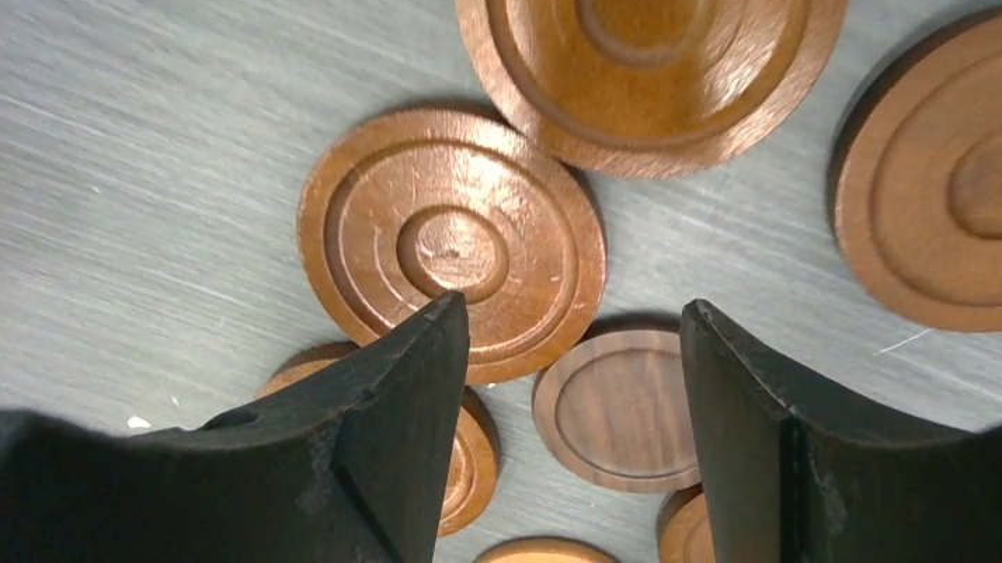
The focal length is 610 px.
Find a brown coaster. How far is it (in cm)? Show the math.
Location: (651, 0)
Edges: (462, 32), (837, 32)
Size in pixels = 837 − 462 = 375 px
Actual size ≈ 10.8 cm
Distance = focal length × actual size / size in pixels = 610 × 10.8 / 375 = 17.6 cm
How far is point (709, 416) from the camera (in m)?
0.113
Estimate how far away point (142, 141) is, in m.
0.213
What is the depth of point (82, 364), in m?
0.264
